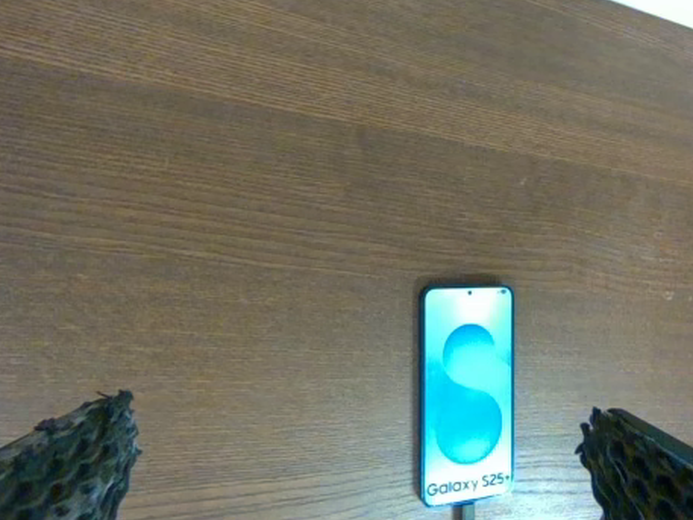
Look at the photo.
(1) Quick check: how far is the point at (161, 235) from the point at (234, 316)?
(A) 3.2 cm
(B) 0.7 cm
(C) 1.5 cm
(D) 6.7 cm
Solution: (D)
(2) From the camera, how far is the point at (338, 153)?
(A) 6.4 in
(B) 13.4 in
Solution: (B)
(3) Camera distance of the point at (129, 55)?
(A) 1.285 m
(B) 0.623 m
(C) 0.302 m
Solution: (C)
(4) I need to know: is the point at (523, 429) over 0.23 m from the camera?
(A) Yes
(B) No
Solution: (A)
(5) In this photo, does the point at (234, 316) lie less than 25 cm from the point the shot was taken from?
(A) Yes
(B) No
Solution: (B)
